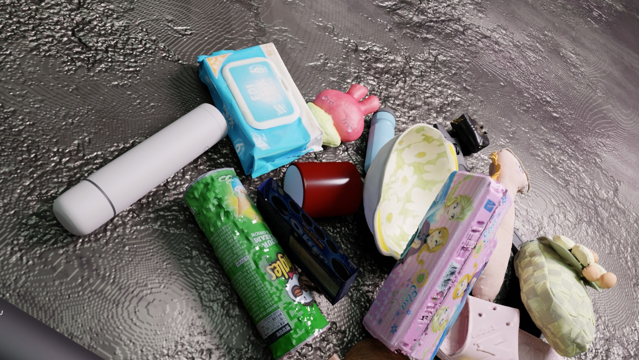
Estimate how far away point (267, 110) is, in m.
0.613
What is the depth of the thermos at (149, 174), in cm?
54.7
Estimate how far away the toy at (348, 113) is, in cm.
70.3
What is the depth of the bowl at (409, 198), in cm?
63.2
